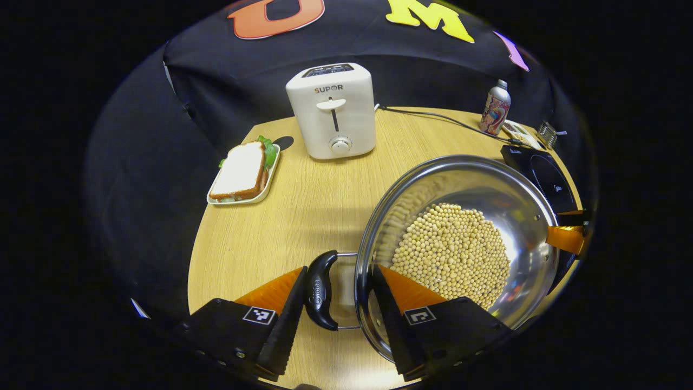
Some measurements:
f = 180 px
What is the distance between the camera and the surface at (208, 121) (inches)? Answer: 15.5 in
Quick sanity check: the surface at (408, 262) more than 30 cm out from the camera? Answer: nope
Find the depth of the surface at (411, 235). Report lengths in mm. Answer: 184 mm
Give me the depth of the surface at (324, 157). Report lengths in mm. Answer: 274 mm
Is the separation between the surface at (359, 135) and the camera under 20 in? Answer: yep
